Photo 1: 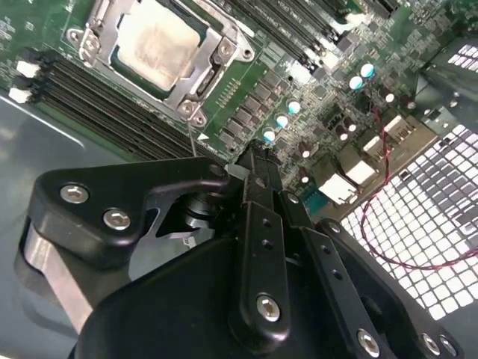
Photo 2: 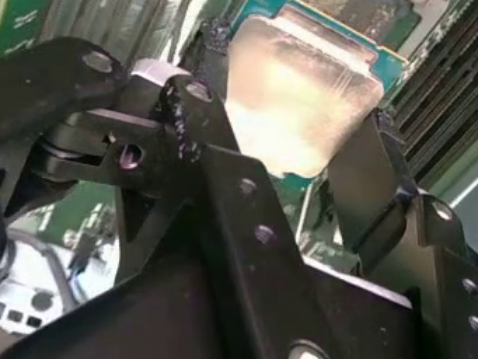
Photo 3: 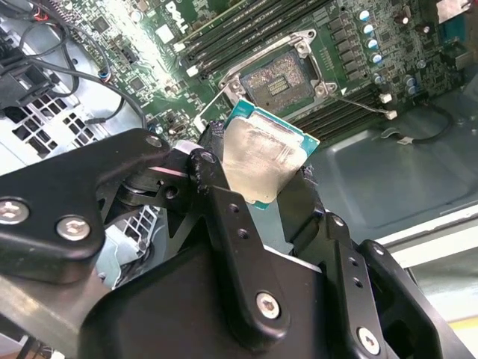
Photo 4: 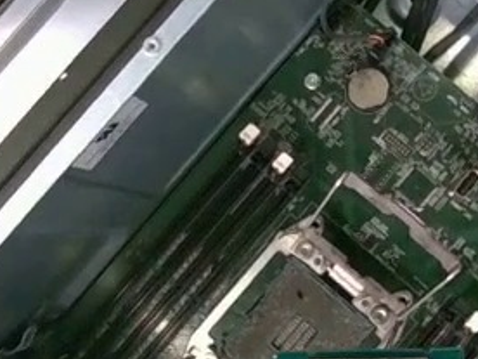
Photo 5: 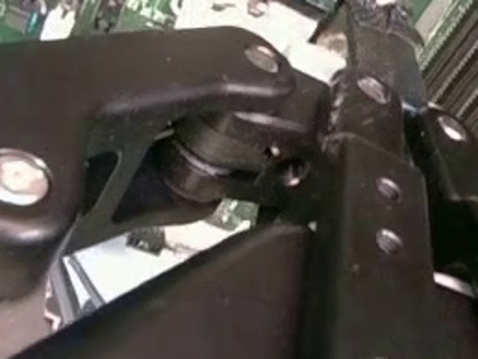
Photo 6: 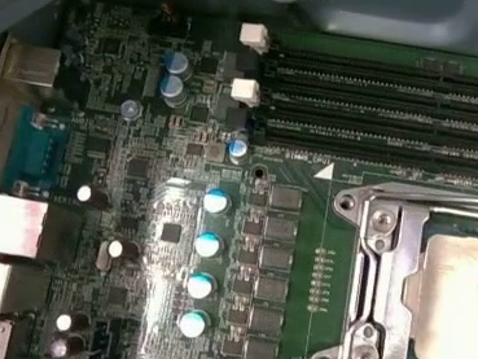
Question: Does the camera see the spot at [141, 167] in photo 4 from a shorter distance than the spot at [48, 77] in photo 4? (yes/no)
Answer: yes

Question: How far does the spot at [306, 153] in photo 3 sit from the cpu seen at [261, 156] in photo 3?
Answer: I get 2.2 cm.

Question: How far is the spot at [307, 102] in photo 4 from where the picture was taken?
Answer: Somewhere near 33.6 cm.

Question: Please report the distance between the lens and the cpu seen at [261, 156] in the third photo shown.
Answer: About 14.5 cm.

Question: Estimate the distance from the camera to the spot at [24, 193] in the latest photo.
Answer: It's 18.5 cm away.

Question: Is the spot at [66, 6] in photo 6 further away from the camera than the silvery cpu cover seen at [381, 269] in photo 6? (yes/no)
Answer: yes

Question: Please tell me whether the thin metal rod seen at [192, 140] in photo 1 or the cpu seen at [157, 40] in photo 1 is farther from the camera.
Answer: Probably the thin metal rod.

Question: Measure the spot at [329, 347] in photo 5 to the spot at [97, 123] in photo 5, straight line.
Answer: Around 3.8 cm, point to point.

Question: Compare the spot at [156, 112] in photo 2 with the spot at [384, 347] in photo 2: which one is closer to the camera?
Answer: The nearer one is the spot at [384, 347] in photo 2.

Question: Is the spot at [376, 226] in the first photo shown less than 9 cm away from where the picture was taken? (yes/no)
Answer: no

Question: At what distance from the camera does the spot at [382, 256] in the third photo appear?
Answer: Around 10.7 cm.

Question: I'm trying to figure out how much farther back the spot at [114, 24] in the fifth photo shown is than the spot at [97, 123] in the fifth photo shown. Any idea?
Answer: Something like 12.1 cm.

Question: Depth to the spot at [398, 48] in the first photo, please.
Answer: Close to 18.1 cm.

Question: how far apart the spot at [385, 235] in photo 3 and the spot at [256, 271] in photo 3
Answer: The distance is about 17.5 cm.

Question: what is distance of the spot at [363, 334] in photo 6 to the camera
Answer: The spot at [363, 334] in photo 6 sits about 16.5 cm away.

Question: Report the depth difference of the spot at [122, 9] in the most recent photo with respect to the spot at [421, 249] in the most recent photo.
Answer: It's 3.4 cm deeper.

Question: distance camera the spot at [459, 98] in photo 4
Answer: Estimated at 32.5 cm.

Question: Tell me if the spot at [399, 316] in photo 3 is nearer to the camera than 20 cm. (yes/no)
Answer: yes

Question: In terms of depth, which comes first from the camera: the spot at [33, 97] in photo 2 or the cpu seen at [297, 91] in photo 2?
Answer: The spot at [33, 97] in photo 2 is closer.

